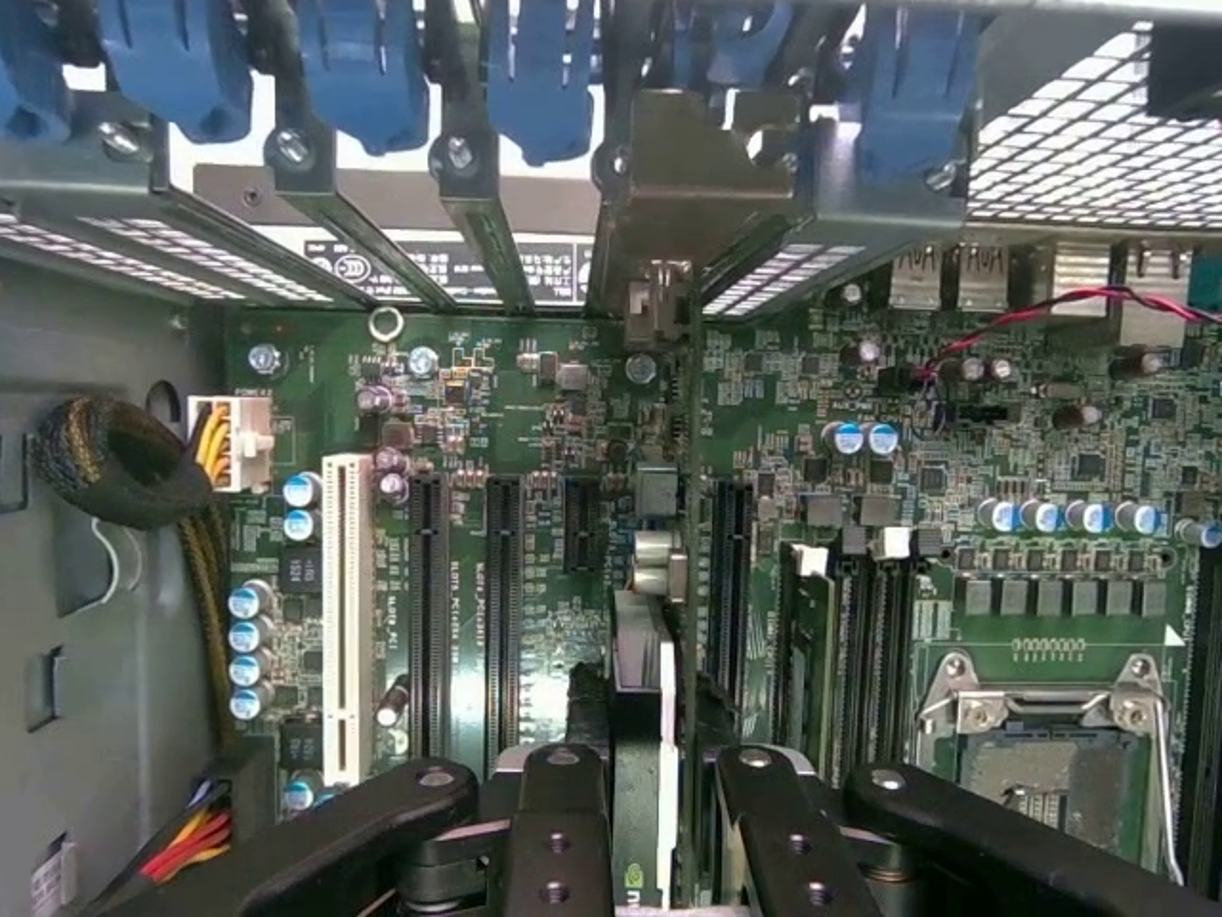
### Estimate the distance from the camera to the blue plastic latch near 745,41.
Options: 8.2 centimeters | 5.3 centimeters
8.2 centimeters

